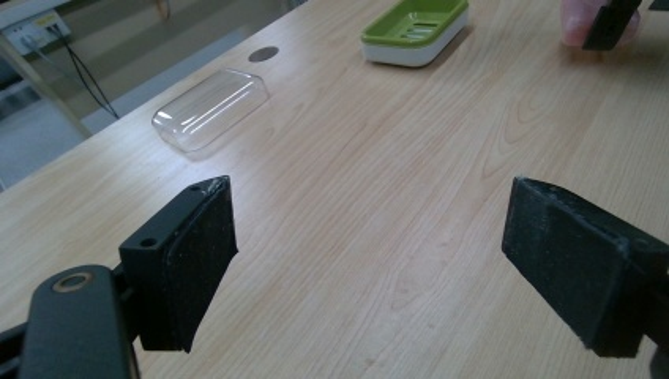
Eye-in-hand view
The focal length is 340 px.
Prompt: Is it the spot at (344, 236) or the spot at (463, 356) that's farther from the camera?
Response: The spot at (344, 236), by depth.

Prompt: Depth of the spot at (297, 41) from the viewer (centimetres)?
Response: 52.4 cm from the camera.

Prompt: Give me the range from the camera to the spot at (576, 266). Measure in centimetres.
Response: It's about 7.5 cm away.

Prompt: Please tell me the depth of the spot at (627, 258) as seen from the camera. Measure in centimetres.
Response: It's 6.3 cm away.

